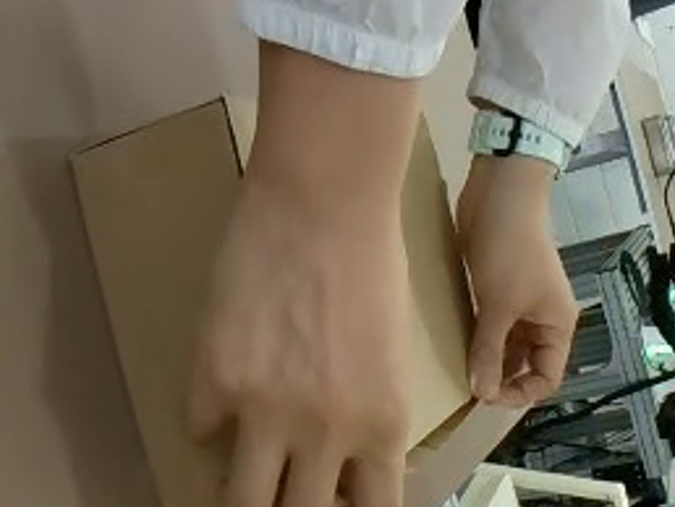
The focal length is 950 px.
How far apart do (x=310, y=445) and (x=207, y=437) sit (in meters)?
0.043

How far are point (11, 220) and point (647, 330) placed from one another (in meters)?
2.374

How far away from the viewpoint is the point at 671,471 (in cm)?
250.6

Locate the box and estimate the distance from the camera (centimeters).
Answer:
[147, 252], 40.6 centimeters

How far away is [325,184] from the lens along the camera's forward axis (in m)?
0.341

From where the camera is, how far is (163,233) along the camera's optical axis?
1.319ft

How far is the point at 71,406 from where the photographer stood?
38.0cm

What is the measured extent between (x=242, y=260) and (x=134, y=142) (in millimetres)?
95

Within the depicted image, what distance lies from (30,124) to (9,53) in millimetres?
33

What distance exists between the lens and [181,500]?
408 millimetres

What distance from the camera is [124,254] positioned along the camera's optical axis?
41.0 cm

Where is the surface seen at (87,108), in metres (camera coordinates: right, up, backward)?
(-0.118, 0.068, -0.432)

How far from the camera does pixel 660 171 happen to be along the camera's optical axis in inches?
98.26

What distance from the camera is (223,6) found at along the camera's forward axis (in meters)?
0.571

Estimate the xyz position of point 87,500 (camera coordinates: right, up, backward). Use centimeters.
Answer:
(-10.4, -10.2, -37.5)
